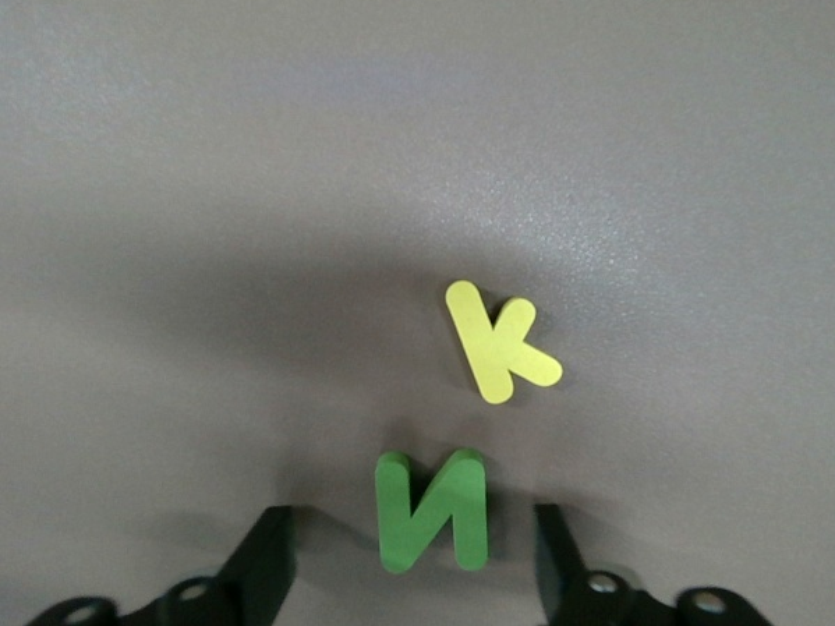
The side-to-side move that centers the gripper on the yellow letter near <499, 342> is 24 mm right.
